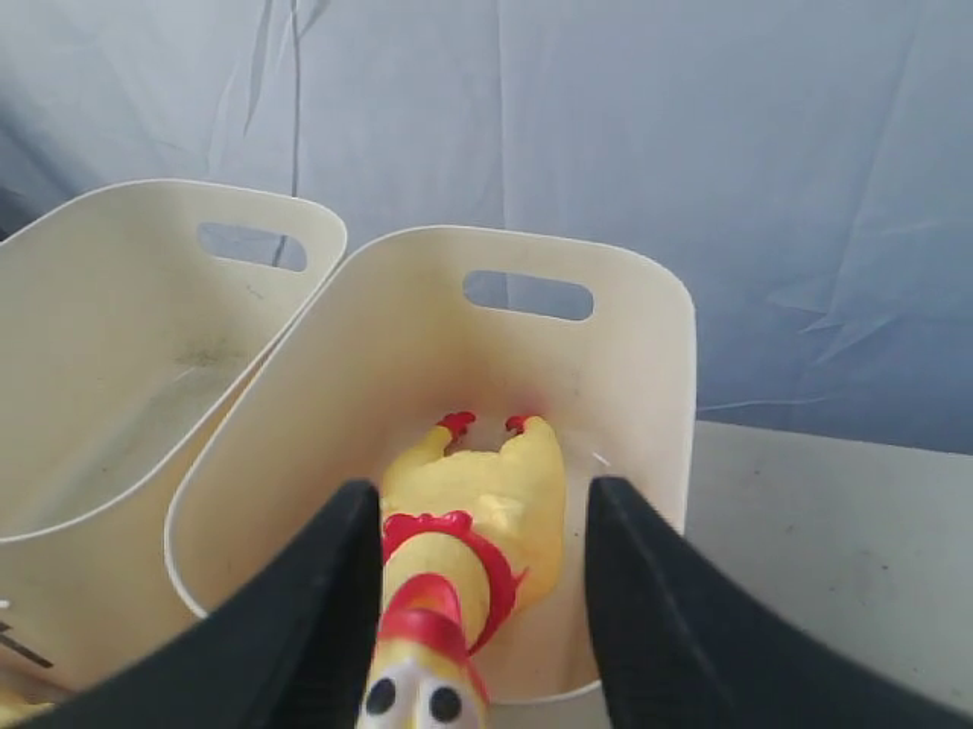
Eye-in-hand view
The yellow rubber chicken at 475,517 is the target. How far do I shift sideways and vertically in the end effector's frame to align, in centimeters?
left by 0.1 cm, then down by 9.0 cm
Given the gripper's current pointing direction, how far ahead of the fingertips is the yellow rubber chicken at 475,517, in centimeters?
13.6 cm
